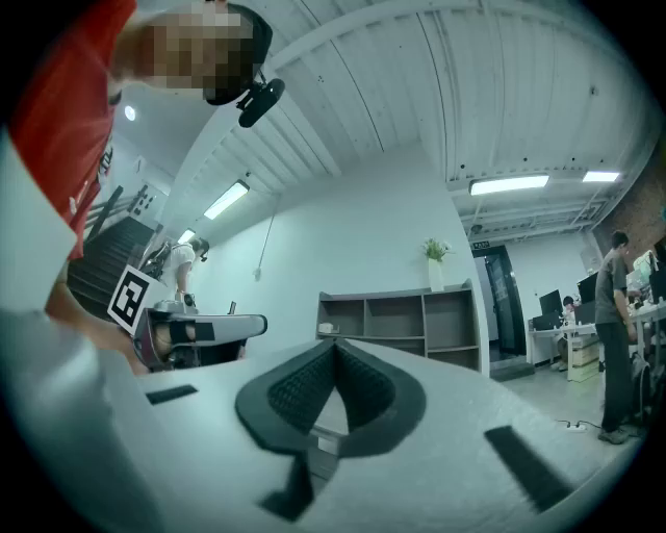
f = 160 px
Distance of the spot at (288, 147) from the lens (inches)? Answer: 62.7 inches
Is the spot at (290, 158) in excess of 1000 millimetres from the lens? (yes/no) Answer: Yes
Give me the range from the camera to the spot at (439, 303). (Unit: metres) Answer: 0.783 metres
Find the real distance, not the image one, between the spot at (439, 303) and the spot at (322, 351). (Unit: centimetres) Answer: 92.8 centimetres
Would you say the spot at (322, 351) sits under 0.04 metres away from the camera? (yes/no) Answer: No
